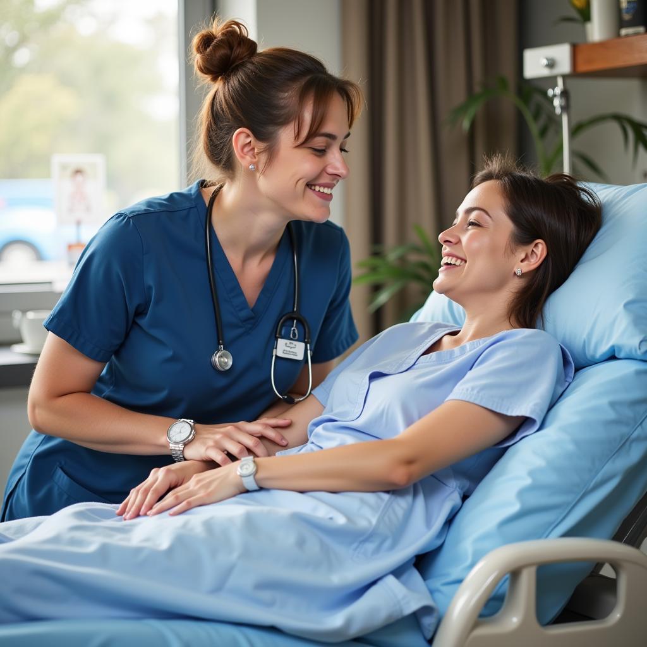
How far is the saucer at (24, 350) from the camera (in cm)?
274.4
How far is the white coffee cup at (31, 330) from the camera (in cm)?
271.9
